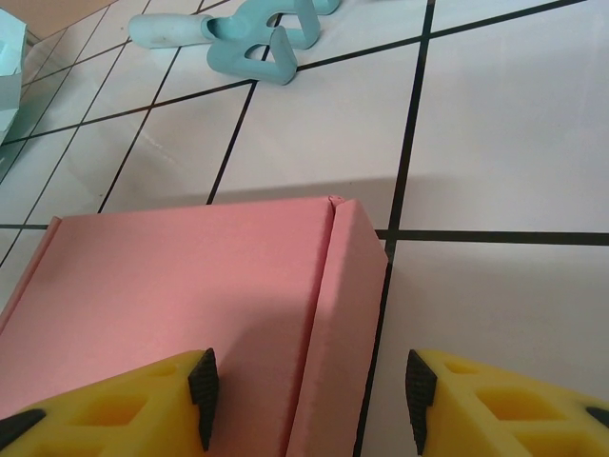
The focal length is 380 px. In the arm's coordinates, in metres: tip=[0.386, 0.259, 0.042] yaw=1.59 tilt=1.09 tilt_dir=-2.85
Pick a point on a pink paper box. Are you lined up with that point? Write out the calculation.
Pink paper box: pixel (271, 283)
Where the gripper would land if lowered straight down: (312, 371)
Error right in the picture ≈ -0.007 m
Error up in the picture ≈ 0.021 m
Picture right, in the arm's axes = (cos(yaw), sin(yaw)) = (cos(1.59), sin(1.59)) = (-0.019, 1.000)
Picture up, in the arm's axes = (-sin(yaw), cos(yaw)) = (-1.000, -0.019)
Move = error right · picture right + error up · picture up = -0.007 · (-0.019, 1.000) + 0.021 · (-1.000, -0.019) = (-0.021, -0.007) m
Target = tip + move = (0.386, 0.259) + (-0.021, -0.007) = (0.365, 0.252) m
Length of the move = √((-0.021)² + (-0.007)²) = 0.022 m
Lined up (within 0.02 m)? 0.022 ≥ 0.02, so no
